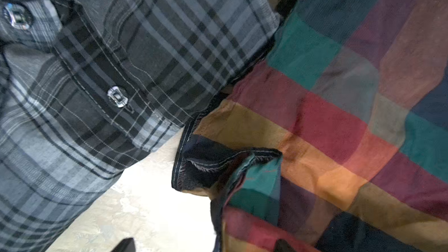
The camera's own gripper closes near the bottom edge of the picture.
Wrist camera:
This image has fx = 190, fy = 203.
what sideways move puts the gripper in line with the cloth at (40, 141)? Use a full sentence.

Measured sideways from the fingers, the position of the cloth at (40, 141) is 99 mm left.

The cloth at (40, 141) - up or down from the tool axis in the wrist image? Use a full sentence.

To face the cloth at (40, 141) head-on, the arm should shift in its camera frame up.

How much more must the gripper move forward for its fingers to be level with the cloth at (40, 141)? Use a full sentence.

In the gripper's forward direction, the gap from the tips to the cloth at (40, 141) measures 45 mm.

